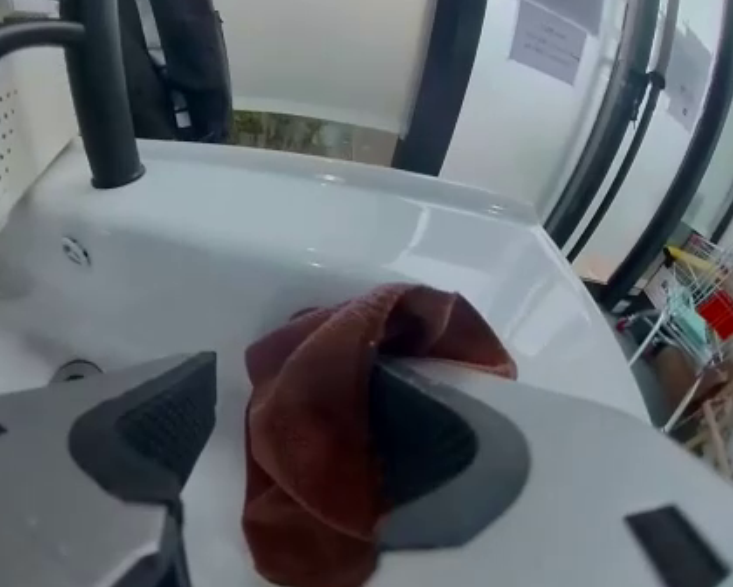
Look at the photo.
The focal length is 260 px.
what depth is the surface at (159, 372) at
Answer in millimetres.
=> Approx. 63 millimetres
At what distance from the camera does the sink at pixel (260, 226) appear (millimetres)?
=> Approx. 142 millimetres
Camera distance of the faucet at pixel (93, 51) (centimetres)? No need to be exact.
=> Approx. 6 centimetres
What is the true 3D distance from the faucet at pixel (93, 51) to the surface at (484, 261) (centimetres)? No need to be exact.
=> Approx. 29 centimetres
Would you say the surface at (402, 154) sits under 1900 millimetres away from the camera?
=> Yes
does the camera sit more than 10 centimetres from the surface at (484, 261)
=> Yes
